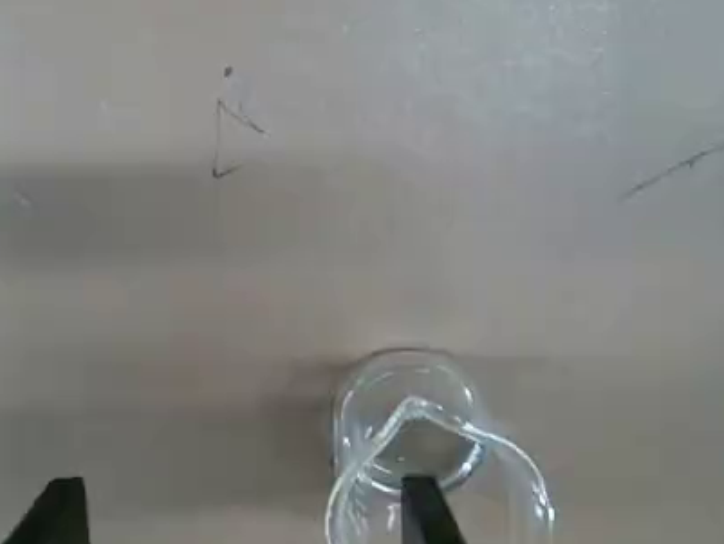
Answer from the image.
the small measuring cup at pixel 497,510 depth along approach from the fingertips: 6 cm
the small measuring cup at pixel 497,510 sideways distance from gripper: right by 7 cm
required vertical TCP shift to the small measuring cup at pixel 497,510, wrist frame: down by 3 cm
